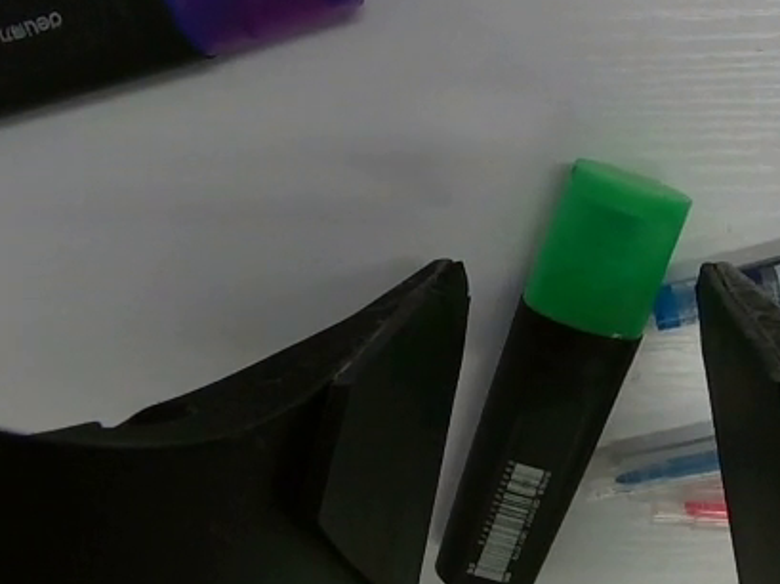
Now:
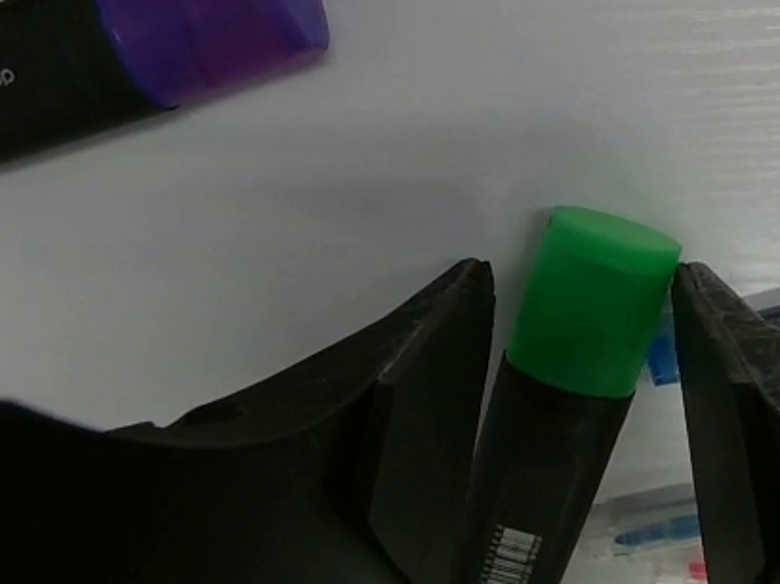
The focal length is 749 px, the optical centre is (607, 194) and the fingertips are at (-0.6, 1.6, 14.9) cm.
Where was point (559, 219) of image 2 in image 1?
[580, 169]
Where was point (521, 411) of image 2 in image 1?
[535, 350]
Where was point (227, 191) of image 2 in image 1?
[257, 142]
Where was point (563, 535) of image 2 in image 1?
[569, 472]
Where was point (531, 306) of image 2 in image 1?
[550, 249]
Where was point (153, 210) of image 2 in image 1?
[183, 159]
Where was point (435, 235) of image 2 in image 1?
[457, 190]
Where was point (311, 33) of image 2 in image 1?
out of view
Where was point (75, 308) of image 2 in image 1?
[96, 255]
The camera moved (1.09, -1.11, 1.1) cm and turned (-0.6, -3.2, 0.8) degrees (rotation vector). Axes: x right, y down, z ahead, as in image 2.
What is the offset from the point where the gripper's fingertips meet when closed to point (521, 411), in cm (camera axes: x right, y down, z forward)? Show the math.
In image 1: (535, 350)
Lens distortion: small
With the camera's turn undone = (535, 350) rotated by (0.6, 3.2, -0.8) degrees = (579, 342)
Disparity in y = 342 − 411 = -69 px
Pixels from centre = 342 − 194 = 148 px
Depth = (focal length × move down − pixels from centre × move ahead) ÷ disparity = (749 × (-1.11) − 148 × 1.1) ÷ (-69) = (-831.39 − 162.8) ÷ (-69) = -994.19 ÷ (-69) = 14.4 cm
Right of the camera = (x − centre x) × depth ÷ focal length = (521 − 607) × 14.4 ÷ 749 = -1.7 cm
Down from the camera = (y − centre y) × depth ÷ focal length = (411 − 194) × 14.4 ÷ 749 = 4.2 cm
Offset = (right, down, depth) − fingertips = (-1.7, 4.2, 14.4) − (-0.6, 1.6, 14.9) = (-1.1, 2.6, -0.5) cm
If I closed now, would that point be between the fingertips? maybe
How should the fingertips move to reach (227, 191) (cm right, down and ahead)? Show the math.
In image 1: (257, 142)
Lens distortion: small
With the camera's turn undone = (257, 142) rotated by (0.6, 3.2, -0.8) degrees = (306, 140)
Disparity in x = 306 − 227 = 79 px
Pixels from centre = 306 − 607 = -301 px
Depth = (focal length × move right − pixels from centre × move ahead) ÷ disparity = (749 × 1.09 − (-301) × 1.1) ÷ 79 = (816.41 − (-331.1)) ÷ 79 = 1147.51 ÷ 79 = 14.5 cm
Right of the camera = (x − centre x) × depth ÷ focal length = (227 − 607) × 14.5 ÷ 749 = -7.4 cm
Down from the camera = (y − centre y) × depth ÷ focal length = (191 − 194) × 14.5 ÷ 749 = -0.1 cm
Offset = (right, down, depth) − fingertips = (-7.4, -0.1, 14.5) − (-0.6, 1.6, 14.9) = (-6.8, -1.7, -0.4) cm
If I closed now, would that point be between the fingertips? no
